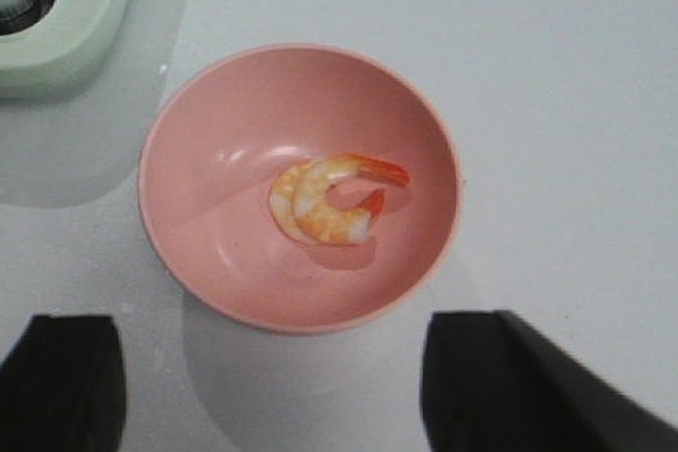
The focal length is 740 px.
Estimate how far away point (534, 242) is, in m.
0.36
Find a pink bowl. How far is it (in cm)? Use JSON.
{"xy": [272, 107], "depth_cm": 35.2}
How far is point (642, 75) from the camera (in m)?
0.40
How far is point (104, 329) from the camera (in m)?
0.10
